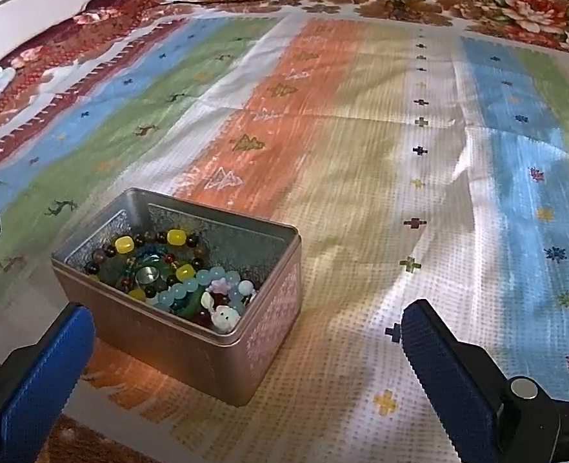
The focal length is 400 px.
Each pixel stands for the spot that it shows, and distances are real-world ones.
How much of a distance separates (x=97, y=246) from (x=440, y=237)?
0.270 meters

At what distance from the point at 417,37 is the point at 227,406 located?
28.33 inches

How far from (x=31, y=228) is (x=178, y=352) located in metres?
0.251

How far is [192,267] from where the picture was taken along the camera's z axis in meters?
0.296

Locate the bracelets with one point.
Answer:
(178, 276)

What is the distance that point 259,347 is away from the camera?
215 mm

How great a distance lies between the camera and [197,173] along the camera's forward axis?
40.6 centimetres

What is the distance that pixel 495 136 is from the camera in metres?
0.416

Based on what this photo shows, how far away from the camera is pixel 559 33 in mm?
704

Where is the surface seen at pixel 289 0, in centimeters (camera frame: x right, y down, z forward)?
(2.1, -57.5, 87.6)

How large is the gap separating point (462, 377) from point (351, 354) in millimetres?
165

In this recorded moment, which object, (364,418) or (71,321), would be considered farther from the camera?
(364,418)

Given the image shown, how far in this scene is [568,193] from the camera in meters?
0.351

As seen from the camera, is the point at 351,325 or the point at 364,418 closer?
the point at 364,418

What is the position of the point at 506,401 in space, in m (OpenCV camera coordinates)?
(0.047, 0.037, 0.069)

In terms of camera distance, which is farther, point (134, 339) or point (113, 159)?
point (113, 159)

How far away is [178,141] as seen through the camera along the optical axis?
1.485 feet

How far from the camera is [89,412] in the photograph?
0.192 metres
